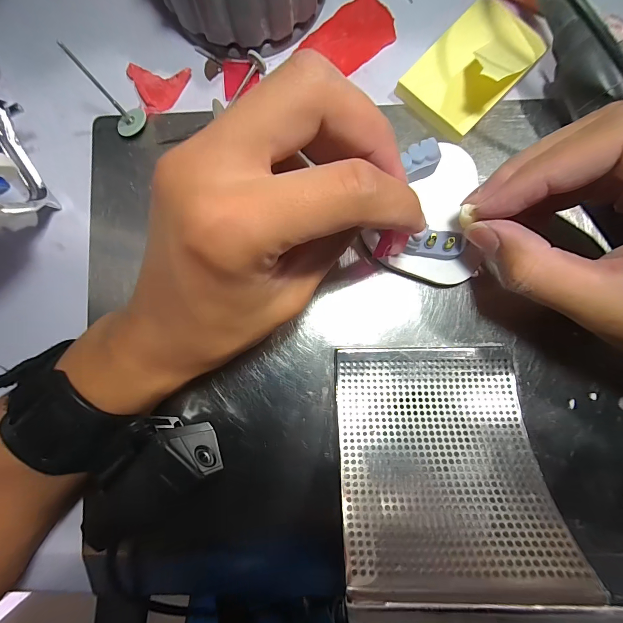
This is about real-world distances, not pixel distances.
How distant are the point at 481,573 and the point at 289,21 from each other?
29.3 centimetres

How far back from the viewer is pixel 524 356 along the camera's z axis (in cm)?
18.2

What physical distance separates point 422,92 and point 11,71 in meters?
0.26

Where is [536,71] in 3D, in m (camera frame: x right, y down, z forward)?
(0.139, -0.147, 0.203)

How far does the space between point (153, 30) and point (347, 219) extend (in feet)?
0.72

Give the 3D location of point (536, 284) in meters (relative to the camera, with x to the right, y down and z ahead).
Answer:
(0.096, -0.011, 0.136)

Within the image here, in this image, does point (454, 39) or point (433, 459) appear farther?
point (454, 39)

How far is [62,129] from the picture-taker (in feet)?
0.68

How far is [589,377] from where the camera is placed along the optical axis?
180mm

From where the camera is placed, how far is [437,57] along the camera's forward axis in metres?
0.20

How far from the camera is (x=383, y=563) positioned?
0.410 feet

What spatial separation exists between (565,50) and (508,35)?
33 millimetres

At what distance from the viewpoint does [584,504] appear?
0.563 feet

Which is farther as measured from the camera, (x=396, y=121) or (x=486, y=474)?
(x=396, y=121)

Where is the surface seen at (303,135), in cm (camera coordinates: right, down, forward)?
(-0.3, -5.6, 10.5)

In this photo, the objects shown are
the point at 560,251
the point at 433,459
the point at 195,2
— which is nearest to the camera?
the point at 560,251

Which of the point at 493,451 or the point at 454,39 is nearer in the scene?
the point at 493,451

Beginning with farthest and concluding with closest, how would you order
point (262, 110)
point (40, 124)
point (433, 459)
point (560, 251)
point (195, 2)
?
point (40, 124) → point (195, 2) → point (433, 459) → point (560, 251) → point (262, 110)

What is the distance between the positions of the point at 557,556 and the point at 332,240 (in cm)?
16.1

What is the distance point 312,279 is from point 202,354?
2.27 inches

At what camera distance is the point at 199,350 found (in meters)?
0.13

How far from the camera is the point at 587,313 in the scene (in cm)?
13.1

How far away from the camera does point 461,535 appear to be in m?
0.13
